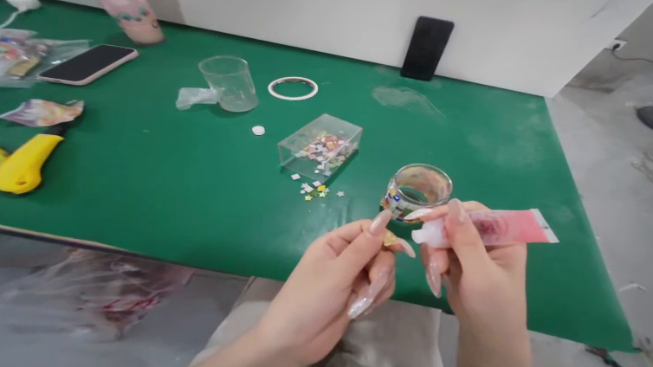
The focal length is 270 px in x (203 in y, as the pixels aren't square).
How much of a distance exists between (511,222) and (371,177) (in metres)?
0.259

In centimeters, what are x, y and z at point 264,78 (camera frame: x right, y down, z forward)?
(-12.7, -28.3, 55.3)

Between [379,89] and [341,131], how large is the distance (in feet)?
0.689

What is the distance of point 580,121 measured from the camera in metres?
1.481

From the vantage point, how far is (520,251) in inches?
6.39

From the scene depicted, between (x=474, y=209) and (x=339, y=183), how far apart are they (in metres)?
0.254

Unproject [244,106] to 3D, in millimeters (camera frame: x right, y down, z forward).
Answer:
(-143, -181, 496)

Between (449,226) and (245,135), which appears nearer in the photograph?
(449,226)

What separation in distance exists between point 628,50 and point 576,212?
2153 mm

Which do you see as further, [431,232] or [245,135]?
[245,135]

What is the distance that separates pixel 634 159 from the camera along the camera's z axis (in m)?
1.342

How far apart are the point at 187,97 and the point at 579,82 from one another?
2.265 metres

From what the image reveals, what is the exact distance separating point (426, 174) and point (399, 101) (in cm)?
27.0

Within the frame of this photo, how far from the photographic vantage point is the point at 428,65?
20.87 inches

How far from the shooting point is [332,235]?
0.215 meters

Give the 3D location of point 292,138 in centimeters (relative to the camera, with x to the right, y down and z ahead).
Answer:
(-5.4, -9.7, 45.2)

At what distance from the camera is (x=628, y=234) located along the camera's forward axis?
3.692 ft

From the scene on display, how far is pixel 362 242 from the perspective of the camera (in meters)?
0.182

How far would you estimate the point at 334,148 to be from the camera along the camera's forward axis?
43.7 centimetres

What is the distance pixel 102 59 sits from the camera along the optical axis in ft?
1.822
